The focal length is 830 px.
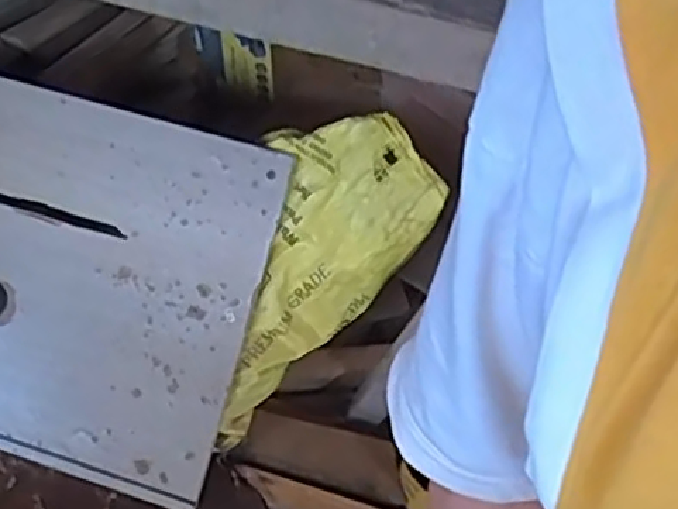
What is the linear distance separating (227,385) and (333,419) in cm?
24.9

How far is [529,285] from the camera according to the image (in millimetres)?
307

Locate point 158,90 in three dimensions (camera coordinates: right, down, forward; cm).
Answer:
(-44.0, -39.8, 201.6)

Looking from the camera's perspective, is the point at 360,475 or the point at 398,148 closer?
the point at 398,148

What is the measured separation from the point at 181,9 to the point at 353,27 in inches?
8.65

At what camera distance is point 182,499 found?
1270mm

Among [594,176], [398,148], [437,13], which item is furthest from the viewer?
[398,148]

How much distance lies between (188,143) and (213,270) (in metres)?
0.20

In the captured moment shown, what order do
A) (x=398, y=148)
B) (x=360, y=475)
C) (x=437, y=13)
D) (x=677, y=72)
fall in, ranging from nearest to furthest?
(x=677, y=72) < (x=437, y=13) < (x=398, y=148) < (x=360, y=475)

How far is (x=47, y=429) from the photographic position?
1281mm

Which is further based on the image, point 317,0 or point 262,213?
point 262,213

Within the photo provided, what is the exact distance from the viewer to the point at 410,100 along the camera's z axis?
175.9cm

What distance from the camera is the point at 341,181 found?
1247 mm

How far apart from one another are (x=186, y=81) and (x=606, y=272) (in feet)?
6.24

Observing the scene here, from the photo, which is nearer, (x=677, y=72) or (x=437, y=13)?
(x=677, y=72)

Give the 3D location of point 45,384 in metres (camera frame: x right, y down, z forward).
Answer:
(-0.474, 0.209, 1.288)

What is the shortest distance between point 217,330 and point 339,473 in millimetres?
316

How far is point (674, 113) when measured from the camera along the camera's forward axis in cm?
21.7

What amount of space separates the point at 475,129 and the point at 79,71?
1656 millimetres

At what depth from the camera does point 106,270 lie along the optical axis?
1.29m

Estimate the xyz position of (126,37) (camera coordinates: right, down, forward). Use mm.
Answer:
(-486, -494, 1885)

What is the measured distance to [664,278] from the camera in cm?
22.7

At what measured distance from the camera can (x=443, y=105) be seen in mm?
1675
